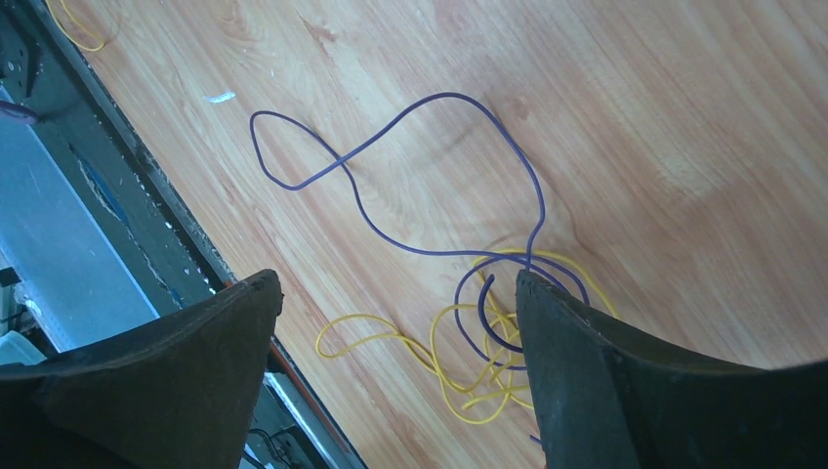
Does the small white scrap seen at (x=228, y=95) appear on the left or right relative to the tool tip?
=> Left.
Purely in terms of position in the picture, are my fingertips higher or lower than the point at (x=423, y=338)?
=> Higher.
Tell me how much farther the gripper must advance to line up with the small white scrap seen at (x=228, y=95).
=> Approximately 15.7 centimetres.
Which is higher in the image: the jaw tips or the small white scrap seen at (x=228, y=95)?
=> The small white scrap seen at (x=228, y=95).
